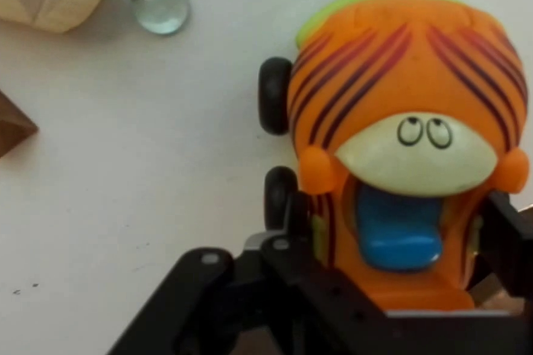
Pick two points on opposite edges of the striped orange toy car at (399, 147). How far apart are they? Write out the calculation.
Actual size ≈ 6.9 cm
Opposite edges: (294, 149), (518, 145)
Size in pixels = √((518 - 294)² + (149 - 145)²) = 224 px
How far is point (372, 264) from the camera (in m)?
0.143
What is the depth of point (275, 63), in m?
0.161
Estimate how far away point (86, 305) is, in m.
0.214
